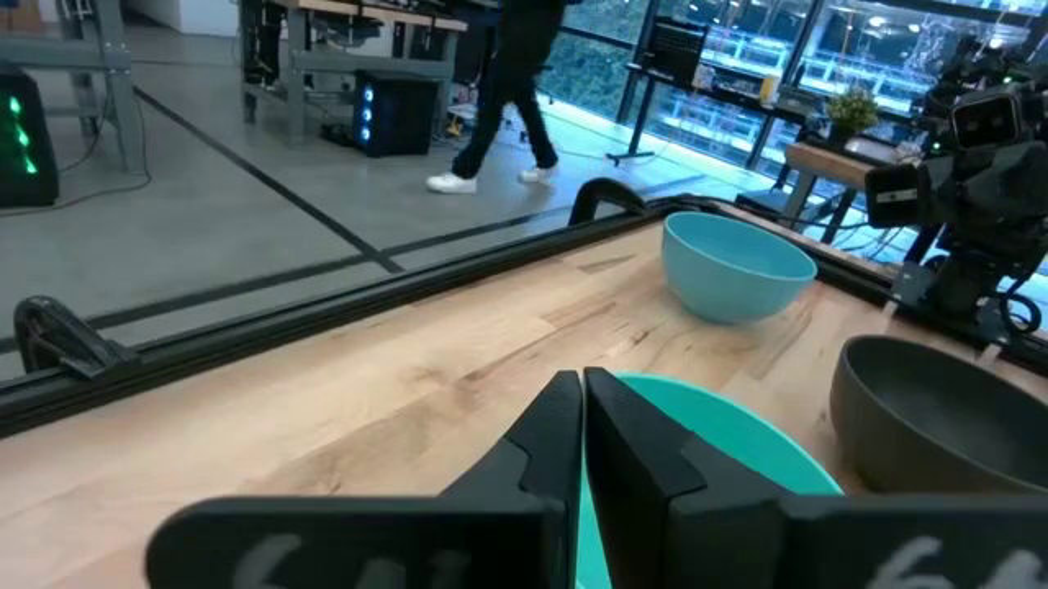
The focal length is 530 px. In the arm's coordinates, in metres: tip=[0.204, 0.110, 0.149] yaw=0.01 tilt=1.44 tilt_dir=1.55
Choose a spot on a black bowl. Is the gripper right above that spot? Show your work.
Black bowl: at (980, 422)
Going straight down, the gripper lands: below the image
Offset right in the image ≈ 0.331 m
Offset up in the image ≈ 0.193 m
Image right, in the arm's axes = (cos(yaw), sin(yaw)) = (cos(0.01), sin(0.01)) = (1.000, 0.010)
Image up, in the arm's axes = (-sin(yaw), cos(yaw)) = (-0.010, 1.000)
Move = offset right × image right + offset up × image up = 0.331 × (1.000, 0.010) + 0.193 × (-0.010, 1.000) = (0.329, 0.196) m
New position = tip + move = (0.204, 0.110) + (0.329, 0.196) = (0.533, 0.306) m
Length of the move = √(0.329² + 0.196²) = 0.383 m
Lined up (within 0.02 m)? 0.383 ≥ 0.02, so no
